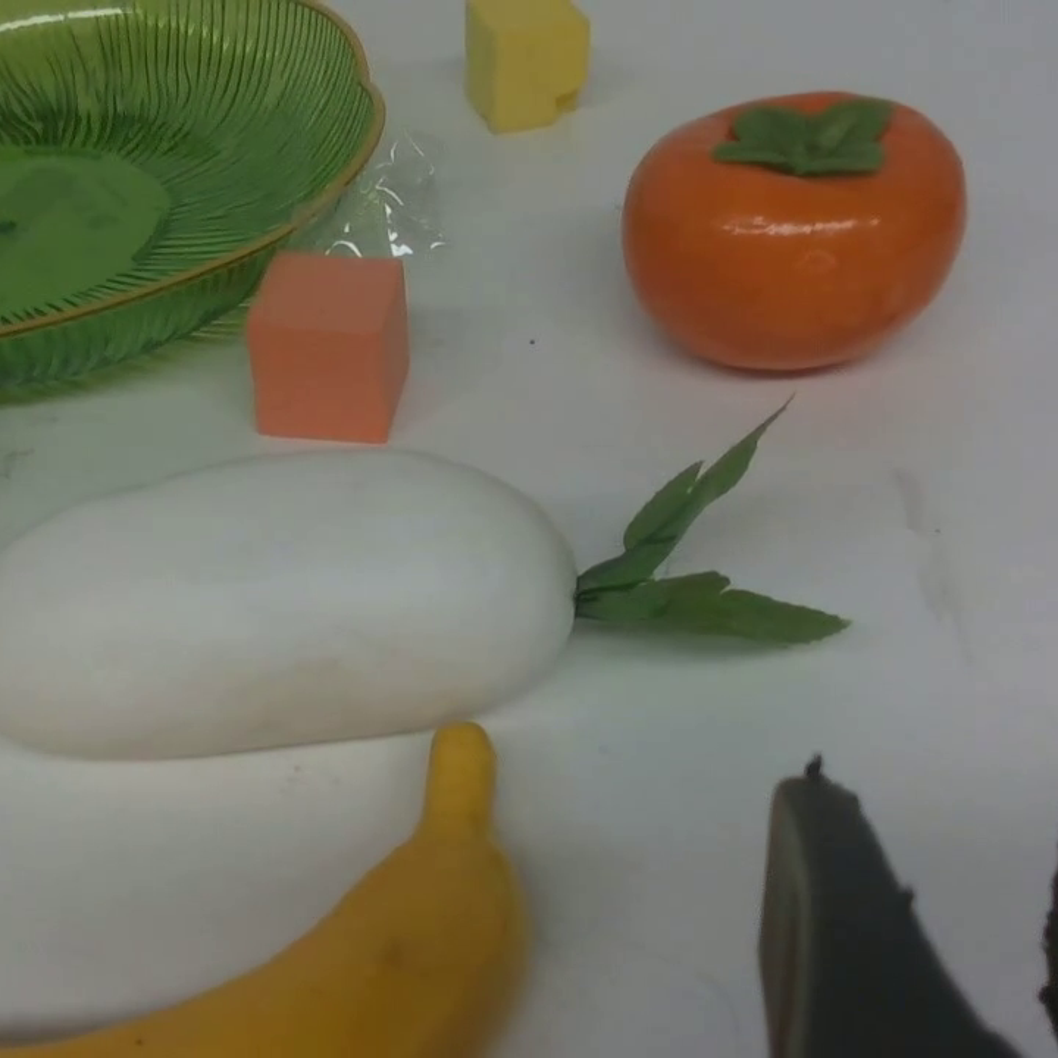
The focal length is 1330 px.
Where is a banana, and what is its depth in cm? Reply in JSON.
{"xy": [353, 970], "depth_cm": 21.8}
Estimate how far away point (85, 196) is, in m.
0.448
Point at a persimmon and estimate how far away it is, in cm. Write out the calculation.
Location: (795, 227)
Endpoints: (623, 232), (963, 232)
Span in the image = 963 - 623 = 340 px
Real span ≈ 8.5 cm
Depth = focal length × real span / span in the image = 1330 × 8.5 / 340 = 33.2 cm
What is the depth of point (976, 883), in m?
0.255
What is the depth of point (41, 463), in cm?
35.2
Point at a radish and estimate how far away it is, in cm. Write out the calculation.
Location: (265, 601)
Endpoints: (370, 448), (402, 733)
Span in the image = √((402 - 370)² + (733 - 448)²) = 287 px
Real span ≈ 6.1 cm
Depth = focal length × real span / span in the image = 1330 × 6.1 / 287 = 28.3 cm
